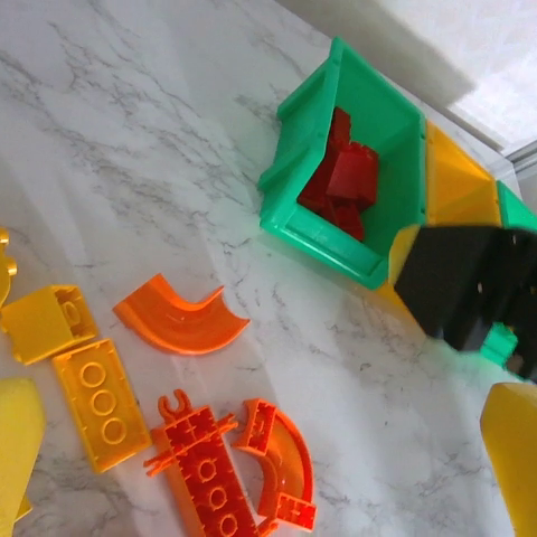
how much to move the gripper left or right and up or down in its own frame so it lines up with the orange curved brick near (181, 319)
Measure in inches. The gripper should go 2.0 in left and 3.6 in down.
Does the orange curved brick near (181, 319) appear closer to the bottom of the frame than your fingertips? No.
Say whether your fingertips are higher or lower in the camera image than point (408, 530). The fingertips are higher in the camera image.
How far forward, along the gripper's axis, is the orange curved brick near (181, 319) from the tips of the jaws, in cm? 15.4 cm along the approach axis.
